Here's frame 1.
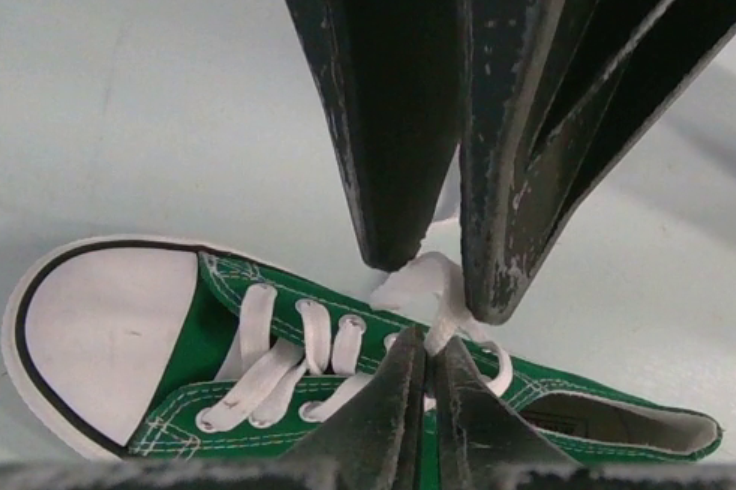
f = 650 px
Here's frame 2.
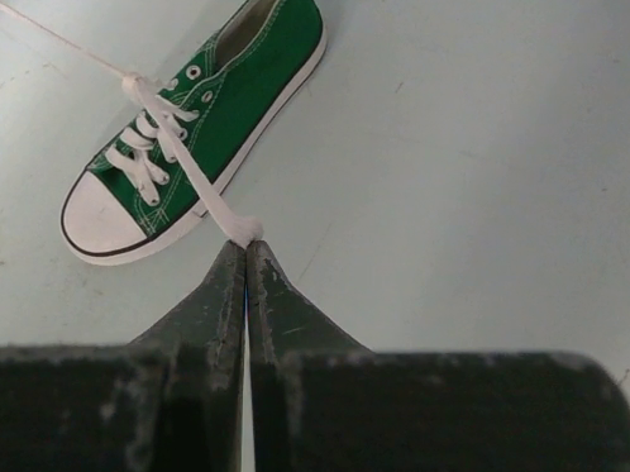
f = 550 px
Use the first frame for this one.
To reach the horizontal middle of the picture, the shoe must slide right.
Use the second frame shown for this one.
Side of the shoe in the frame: left.
